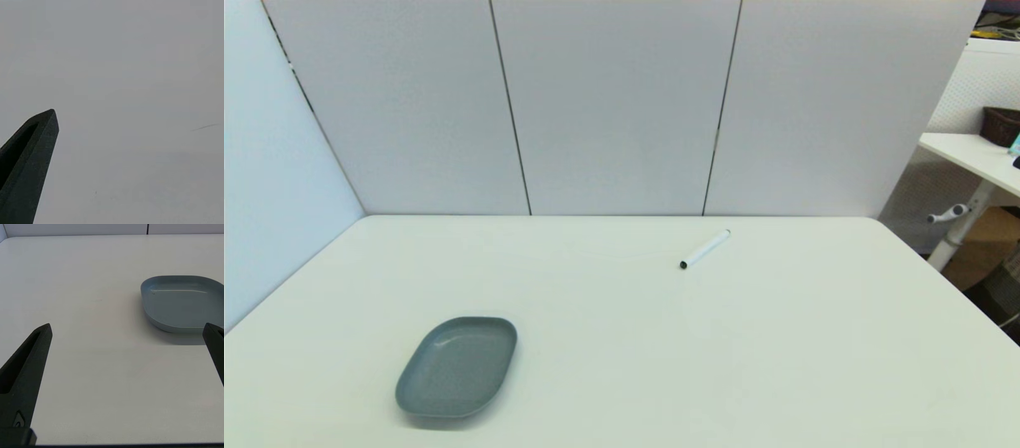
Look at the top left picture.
Does the camera see point (x=213, y=61) from a shorter distance than point (x=71, y=1)? Answer yes or no. yes
Does the camera see point (x=123, y=40) from a shorter distance than point (x=126, y=187)? Answer yes or no. no
Does the camera see point (x=165, y=94) from a shorter distance than point (x=25, y=22)? Answer yes or no. yes
Now find how far point (x=123, y=40) is from point (x=213, y=61). Say it as you would aloud. eleven centimetres
What is the direct line distance between point (x=165, y=94) and point (x=71, y=1)? Say it as you would aloud. twenty-five centimetres
I want to know how far point (x=159, y=121) is from the camera. Say it as you would aloud. thirty-two centimetres
How far is it from point (x=25, y=22) over to point (x=126, y=187)? Say it as you would aloud. thirty centimetres
